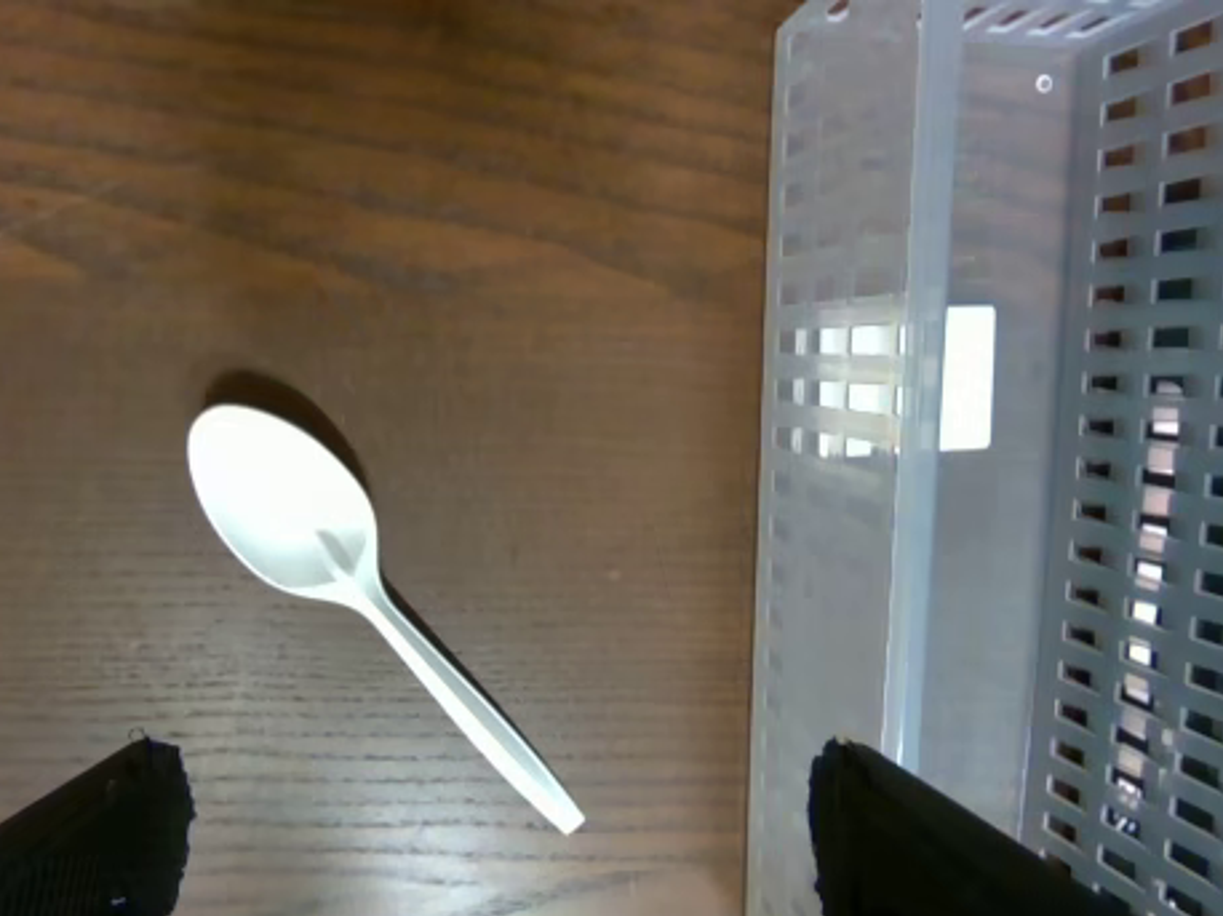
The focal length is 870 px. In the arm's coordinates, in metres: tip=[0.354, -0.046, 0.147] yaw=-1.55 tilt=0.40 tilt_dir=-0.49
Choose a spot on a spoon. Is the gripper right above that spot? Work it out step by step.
Spoon: pixel (284, 503)
Going straight down, the gripper lands at: (377, 542)
Offset right in the image: about -0.025 m
Offset up in the image: about 0.012 m
Image right, in the arm's axes = (cos(yaw), sin(yaw)) = (cos(-1.55), sin(-1.55)) = (0.021, -1.000)
Image up, in the arm's axes = (-sin(yaw), cos(yaw)) = (1.000, 0.021)
Move = offset right * image right + offset up * image up = -0.025 * (0.021, -1.000) + 0.012 * (1.000, 0.021) = (0.011, 0.025) m
New position = tip + move = (0.354, -0.046) + (0.011, 0.025) = (0.365, -0.021) m
Length of the move = sqrt(0.011^2 + 0.025^2) = 0.027 m
Lined up (within 0.02 m)? 0.027 >= 0.02, so no
